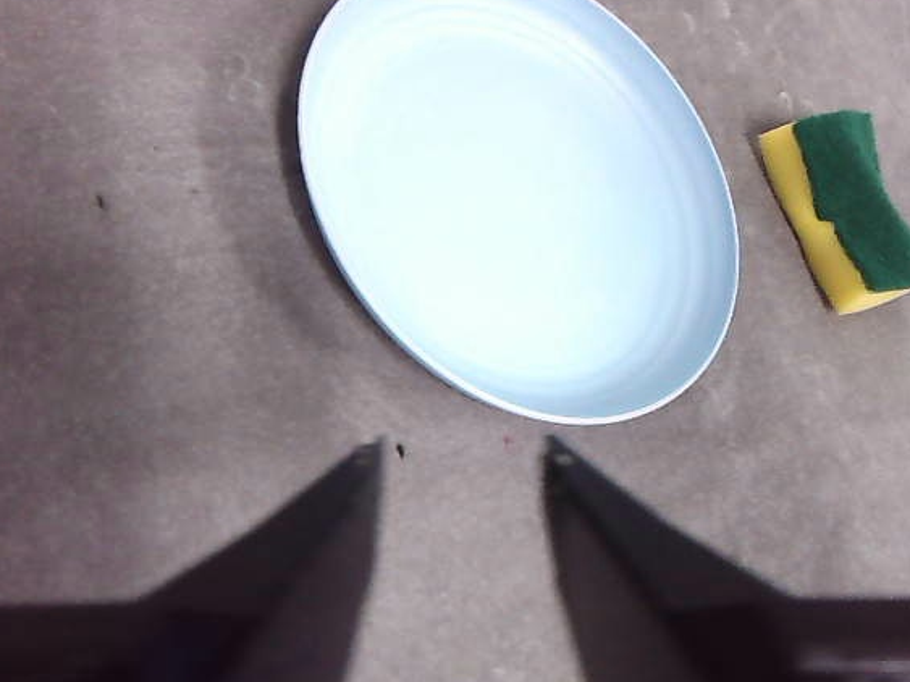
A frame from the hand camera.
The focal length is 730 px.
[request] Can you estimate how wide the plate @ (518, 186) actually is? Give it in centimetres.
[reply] approximately 20.1 cm
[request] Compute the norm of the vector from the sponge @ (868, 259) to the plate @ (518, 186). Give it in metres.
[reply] approximately 0.203 m
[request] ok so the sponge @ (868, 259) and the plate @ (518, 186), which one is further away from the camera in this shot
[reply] the sponge
